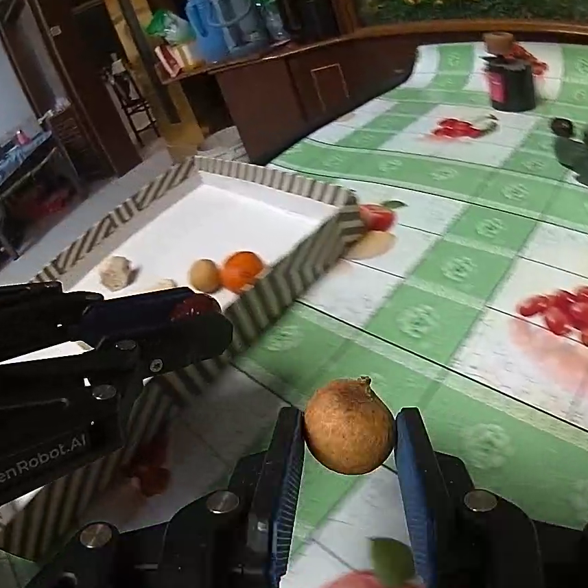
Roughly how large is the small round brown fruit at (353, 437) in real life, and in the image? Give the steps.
True size ≈ 2.7 cm
Edge pixels: (322, 387), (373, 468)
Size in pixels = √((373 − 322)² + (468 − 387)²) = 96 px
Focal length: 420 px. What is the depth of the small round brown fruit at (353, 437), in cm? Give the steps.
Distance from the camera = focal length × true size / size in pixels = 420 × 2.7 / 96 = 11.8 cm
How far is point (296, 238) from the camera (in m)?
0.325
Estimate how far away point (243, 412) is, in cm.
22.6
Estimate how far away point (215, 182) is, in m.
0.410
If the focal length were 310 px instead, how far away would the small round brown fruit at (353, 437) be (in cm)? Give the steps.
Distance from the camera = focal length × true size / size in pixels = 310 × 2.7 / 96 = 8.7 cm
